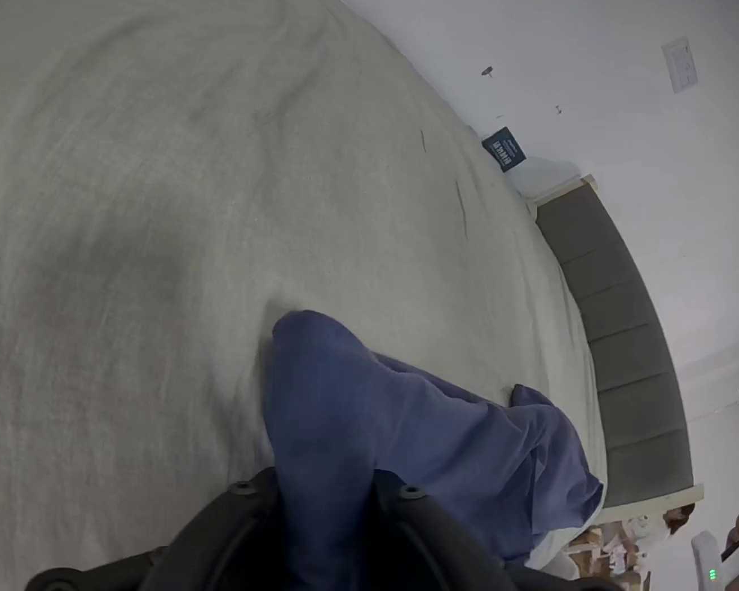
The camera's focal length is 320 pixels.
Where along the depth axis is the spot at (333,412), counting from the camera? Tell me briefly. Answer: About 9.8 centimeters.
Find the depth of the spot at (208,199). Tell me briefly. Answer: Roughly 11.4 centimeters.
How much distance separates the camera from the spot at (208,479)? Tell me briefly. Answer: Around 7.7 centimeters.
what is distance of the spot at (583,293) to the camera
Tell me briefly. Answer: Close to 93.3 centimeters.
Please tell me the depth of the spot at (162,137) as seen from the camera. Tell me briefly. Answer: Depth: 10.5 centimeters.
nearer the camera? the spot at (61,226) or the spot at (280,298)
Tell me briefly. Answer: The spot at (61,226), by the look of it.
